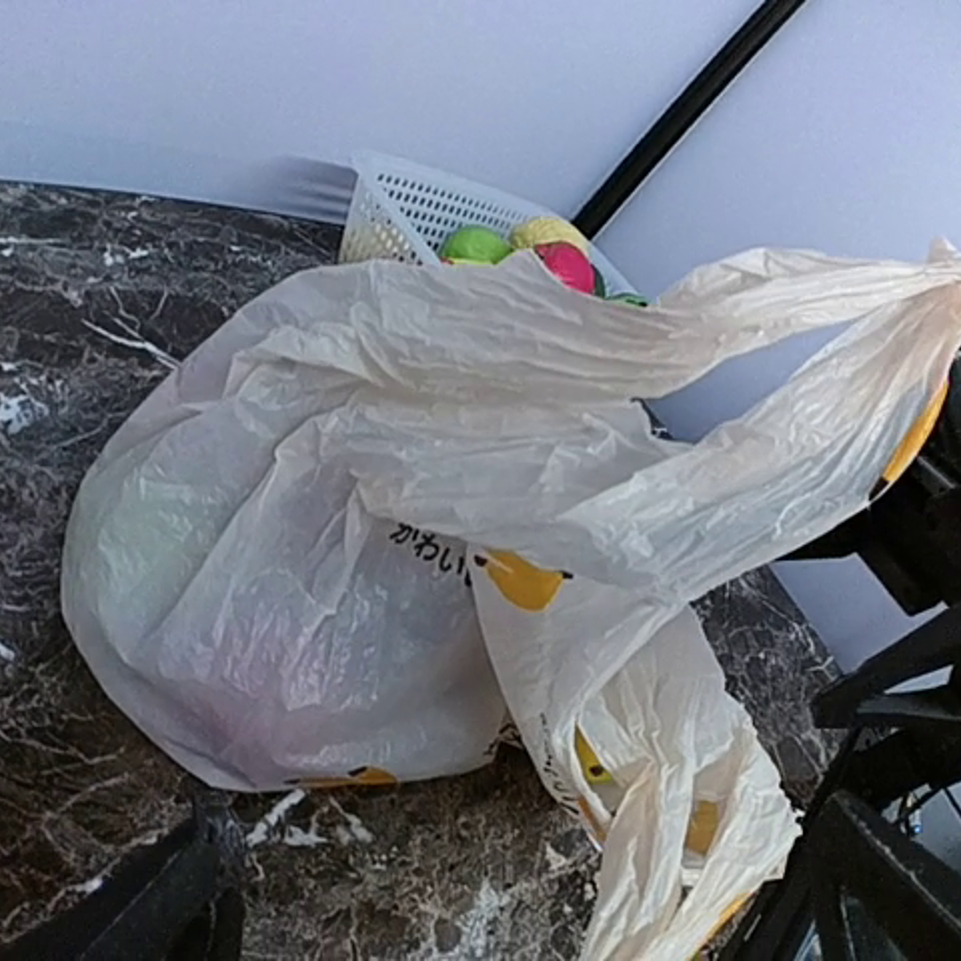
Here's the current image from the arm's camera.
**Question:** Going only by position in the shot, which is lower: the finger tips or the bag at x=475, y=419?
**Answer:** The finger tips are lower in the shot.

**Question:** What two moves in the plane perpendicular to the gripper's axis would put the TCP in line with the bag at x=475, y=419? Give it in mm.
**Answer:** You'd move 14 mm to the left and 26 mm up.

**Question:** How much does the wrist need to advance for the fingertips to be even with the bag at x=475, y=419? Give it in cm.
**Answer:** Estimated 11.8 cm.

